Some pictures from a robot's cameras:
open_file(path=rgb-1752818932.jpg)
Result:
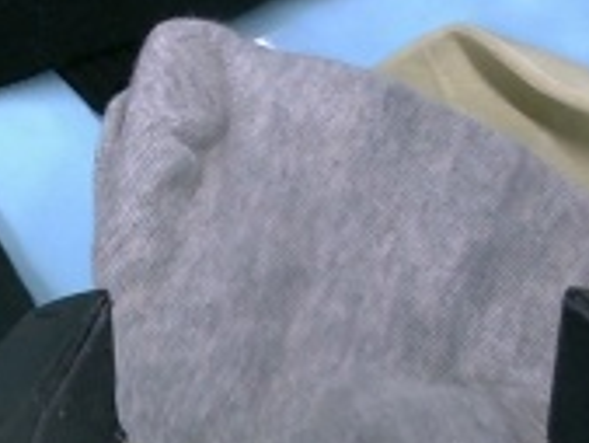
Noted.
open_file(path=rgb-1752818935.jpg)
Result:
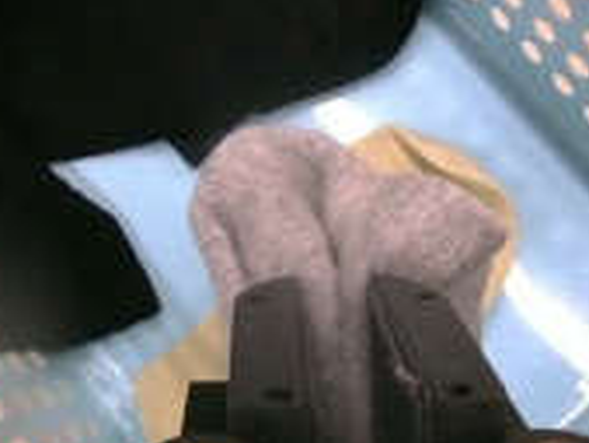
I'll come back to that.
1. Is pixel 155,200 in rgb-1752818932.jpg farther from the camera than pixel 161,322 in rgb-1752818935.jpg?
No.
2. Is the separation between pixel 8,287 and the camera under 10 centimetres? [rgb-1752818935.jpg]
No.
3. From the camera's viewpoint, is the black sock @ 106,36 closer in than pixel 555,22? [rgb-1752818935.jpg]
No.
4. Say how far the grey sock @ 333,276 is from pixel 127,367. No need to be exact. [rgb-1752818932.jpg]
4 centimetres.
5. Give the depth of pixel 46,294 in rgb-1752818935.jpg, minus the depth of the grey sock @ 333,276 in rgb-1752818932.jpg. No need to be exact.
12 centimetres.
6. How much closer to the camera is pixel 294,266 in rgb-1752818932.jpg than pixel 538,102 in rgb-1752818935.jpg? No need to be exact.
14 centimetres.
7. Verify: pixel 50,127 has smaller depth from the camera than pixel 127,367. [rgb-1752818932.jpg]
No.
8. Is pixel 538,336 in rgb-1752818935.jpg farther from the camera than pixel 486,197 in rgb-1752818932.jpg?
Yes.
